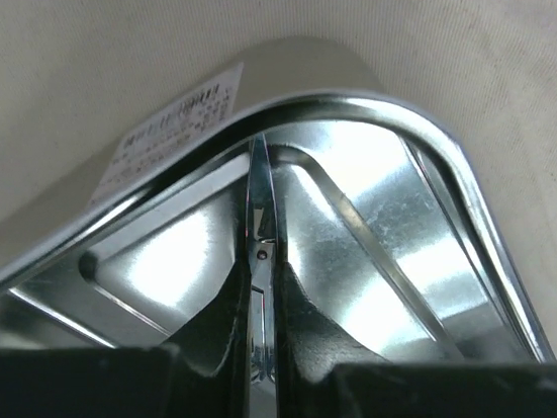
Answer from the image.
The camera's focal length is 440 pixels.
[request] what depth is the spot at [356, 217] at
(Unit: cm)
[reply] 14.4
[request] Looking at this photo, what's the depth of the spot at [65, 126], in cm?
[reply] 11.4
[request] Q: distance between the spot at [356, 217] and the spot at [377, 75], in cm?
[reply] 4.9
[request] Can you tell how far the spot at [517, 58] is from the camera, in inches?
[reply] 4.3
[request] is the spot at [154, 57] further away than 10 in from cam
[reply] No
